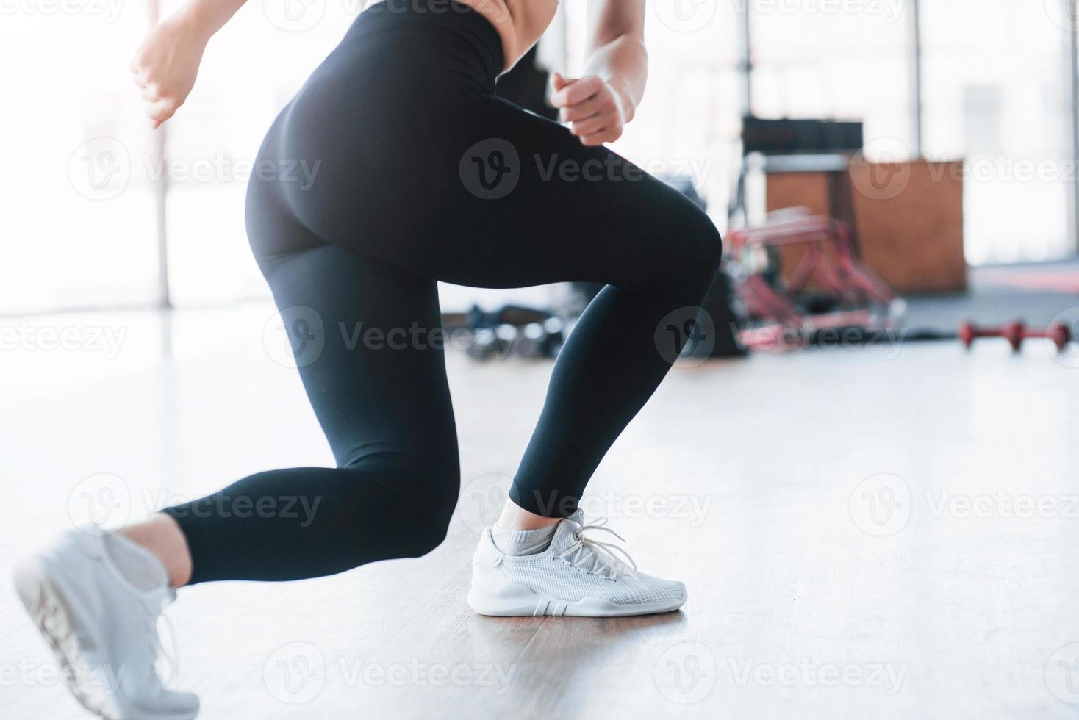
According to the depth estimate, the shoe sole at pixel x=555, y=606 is 2.0 m from the camera.
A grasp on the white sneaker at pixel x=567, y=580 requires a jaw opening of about 0.1 m.
